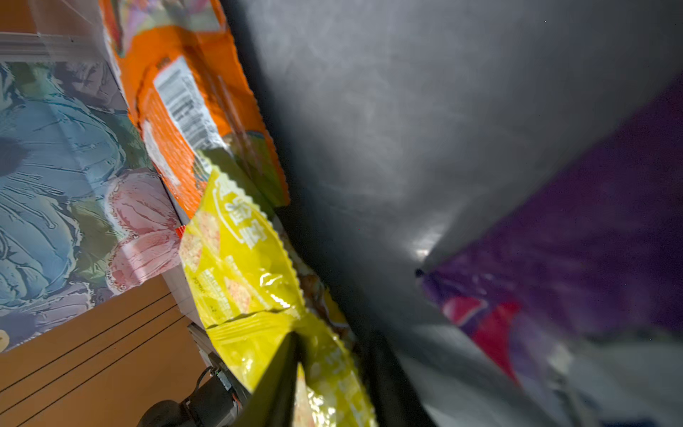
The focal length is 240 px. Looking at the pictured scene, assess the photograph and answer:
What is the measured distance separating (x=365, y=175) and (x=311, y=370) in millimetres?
64

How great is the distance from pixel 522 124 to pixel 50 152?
0.328 m

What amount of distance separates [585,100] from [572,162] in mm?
10

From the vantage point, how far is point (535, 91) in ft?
0.149

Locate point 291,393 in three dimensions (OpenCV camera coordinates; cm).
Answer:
(-1.1, 4.8, 6.6)

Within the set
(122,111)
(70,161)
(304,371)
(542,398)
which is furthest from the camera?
(122,111)

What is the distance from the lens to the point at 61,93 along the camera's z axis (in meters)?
0.217

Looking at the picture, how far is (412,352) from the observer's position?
94 mm

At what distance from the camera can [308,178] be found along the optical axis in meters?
0.099

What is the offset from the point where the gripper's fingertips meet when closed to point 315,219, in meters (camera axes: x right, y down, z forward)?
(-0.007, -0.045, 0.011)

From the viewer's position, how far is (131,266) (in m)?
0.237

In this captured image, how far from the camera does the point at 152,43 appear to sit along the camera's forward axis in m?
0.080

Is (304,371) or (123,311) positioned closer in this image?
(304,371)

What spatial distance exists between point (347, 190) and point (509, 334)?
0.194 ft

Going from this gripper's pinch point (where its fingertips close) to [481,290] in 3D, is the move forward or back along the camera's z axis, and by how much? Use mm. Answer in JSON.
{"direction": "back", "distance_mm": 31}

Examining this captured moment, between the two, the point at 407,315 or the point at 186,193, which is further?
the point at 186,193

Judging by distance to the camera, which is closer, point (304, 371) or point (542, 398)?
point (542, 398)

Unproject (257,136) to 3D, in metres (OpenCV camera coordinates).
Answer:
(-0.028, -0.024, 0.088)

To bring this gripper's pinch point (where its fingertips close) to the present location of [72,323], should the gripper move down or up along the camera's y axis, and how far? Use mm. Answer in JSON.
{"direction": "down", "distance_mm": 195}

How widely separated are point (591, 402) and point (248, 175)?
107 mm

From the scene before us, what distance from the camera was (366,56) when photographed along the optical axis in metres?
0.064

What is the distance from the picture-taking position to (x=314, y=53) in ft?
0.245

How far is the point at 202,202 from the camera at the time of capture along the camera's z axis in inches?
3.62

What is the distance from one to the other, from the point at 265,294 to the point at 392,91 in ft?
0.238

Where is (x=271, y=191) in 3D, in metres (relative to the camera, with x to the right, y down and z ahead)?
(-0.023, -0.006, 0.091)

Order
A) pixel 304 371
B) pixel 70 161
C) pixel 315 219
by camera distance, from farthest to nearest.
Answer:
pixel 70 161 → pixel 315 219 → pixel 304 371

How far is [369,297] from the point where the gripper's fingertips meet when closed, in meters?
0.023
